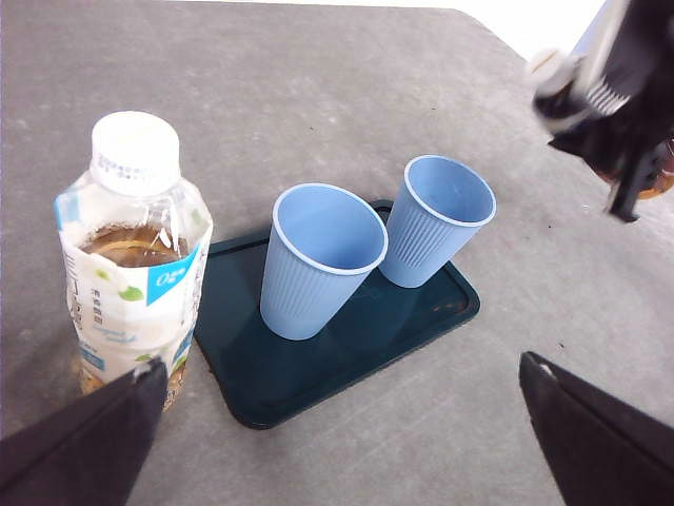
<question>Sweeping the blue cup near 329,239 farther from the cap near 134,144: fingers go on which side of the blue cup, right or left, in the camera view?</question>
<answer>Left.</answer>
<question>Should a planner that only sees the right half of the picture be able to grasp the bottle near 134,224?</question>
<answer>No.</answer>
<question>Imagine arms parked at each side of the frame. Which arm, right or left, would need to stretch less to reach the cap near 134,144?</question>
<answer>Left.</answer>
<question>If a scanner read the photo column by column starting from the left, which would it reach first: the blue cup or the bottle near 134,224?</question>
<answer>The bottle.</answer>
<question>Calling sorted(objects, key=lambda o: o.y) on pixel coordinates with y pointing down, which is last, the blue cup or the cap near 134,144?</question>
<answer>The blue cup.</answer>
